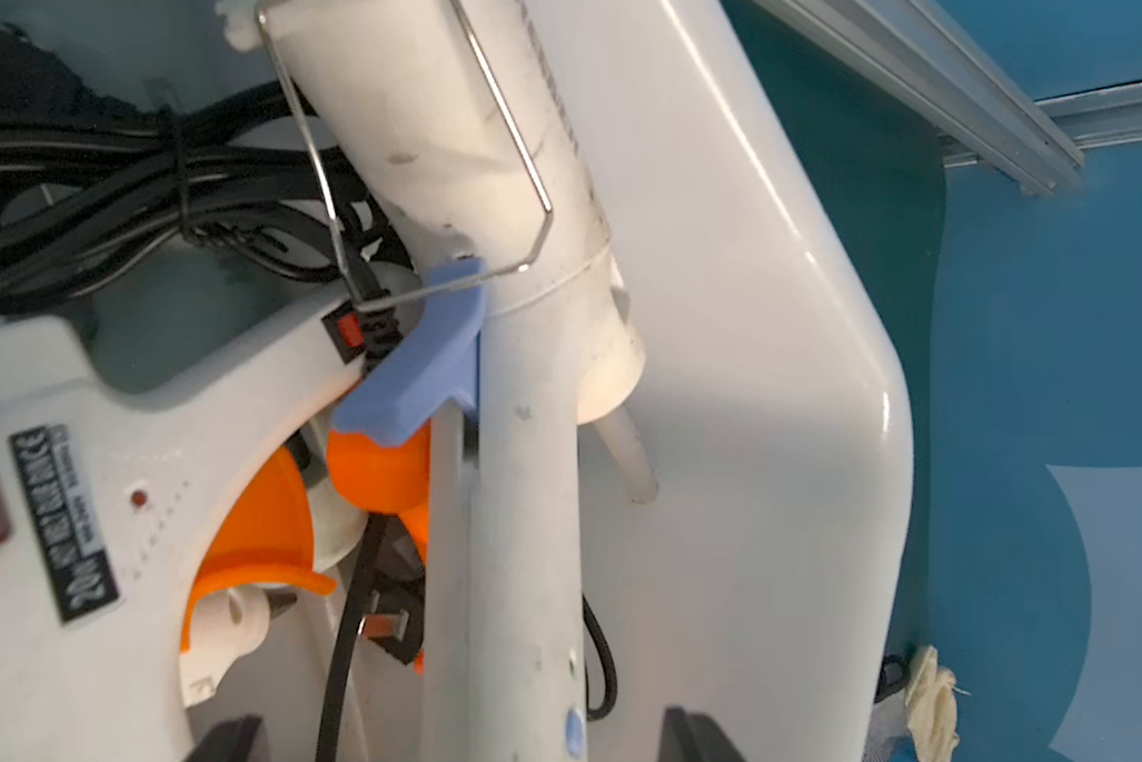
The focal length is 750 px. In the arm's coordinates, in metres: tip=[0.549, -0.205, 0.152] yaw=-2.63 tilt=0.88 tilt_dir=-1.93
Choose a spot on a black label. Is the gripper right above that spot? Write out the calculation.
Black label: pixel (56, 491)
Spot straight below the gripper: (235, 592)
Gap right in the image ≈ -0.032 m
Gap up in the image ≈ 0.023 m
Image right, in the arm's axes = (cos(yaw), sin(yaw)) = (cos(-2.63), sin(-2.63)) = (-0.872, -0.490)
Image up, in the arm's axes = (-sin(yaw), cos(yaw)) = (0.490, -0.872)
Move = gap right * image right + gap up * image up = -0.032 * (-0.872, -0.490) + 0.023 * (0.490, -0.872) = (0.039, -0.004) m
Goal = tip + move = (0.549, -0.205) + (0.039, -0.004) = (0.588, -0.209) m
Length of the move = sqrt(0.039^2 + (-0.004)^2) = 0.039 m
Lined up (within 0.02 m)? 0.039 >= 0.02, so no
